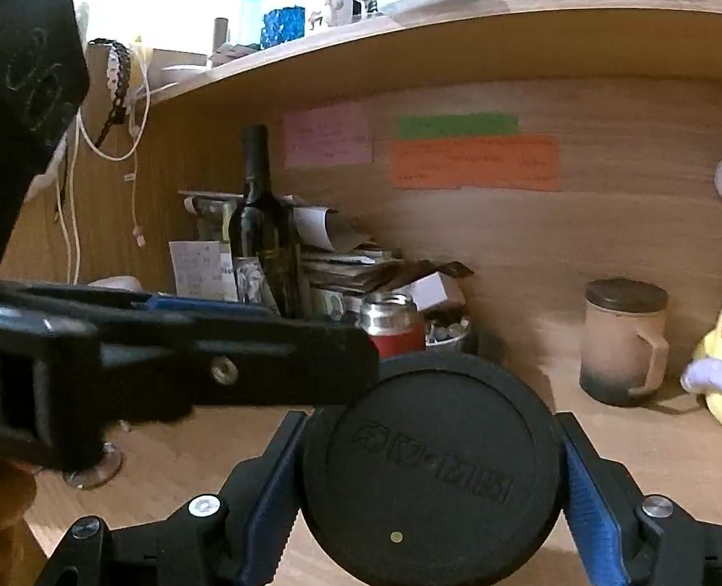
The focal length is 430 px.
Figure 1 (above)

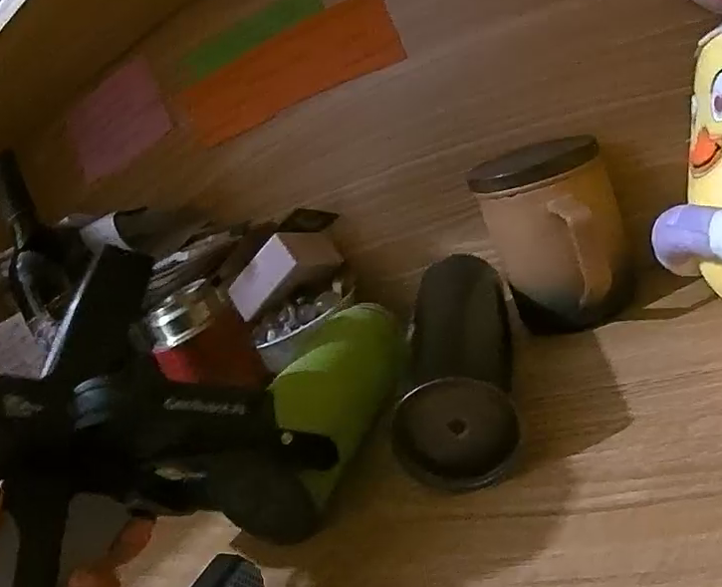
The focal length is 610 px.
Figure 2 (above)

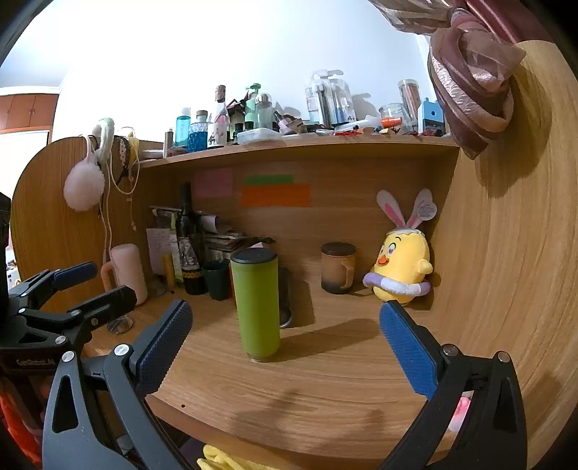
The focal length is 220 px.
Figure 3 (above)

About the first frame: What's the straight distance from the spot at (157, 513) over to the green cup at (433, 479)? around 30.6 centimeters
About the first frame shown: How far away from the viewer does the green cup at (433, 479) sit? around 9.5 centimeters
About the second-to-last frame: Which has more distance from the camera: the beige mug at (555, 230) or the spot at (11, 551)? the beige mug at (555, 230)
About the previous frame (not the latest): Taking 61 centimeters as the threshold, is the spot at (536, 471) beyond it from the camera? no
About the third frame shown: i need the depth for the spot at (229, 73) around 58.7 centimeters
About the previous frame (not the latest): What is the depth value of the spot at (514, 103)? around 43.3 centimeters
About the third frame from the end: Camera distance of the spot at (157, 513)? around 29.5 centimeters
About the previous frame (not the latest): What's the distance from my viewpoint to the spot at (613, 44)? around 38.2 centimeters
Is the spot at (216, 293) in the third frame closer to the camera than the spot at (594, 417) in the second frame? no
